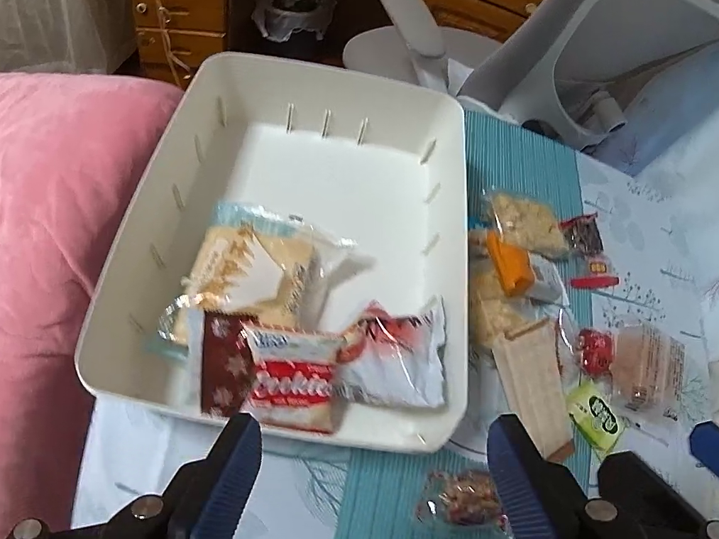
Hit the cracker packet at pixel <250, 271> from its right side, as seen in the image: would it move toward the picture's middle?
No.
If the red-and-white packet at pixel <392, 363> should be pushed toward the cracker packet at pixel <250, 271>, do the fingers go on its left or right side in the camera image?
Right.
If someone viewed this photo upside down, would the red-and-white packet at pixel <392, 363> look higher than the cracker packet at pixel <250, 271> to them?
Yes.
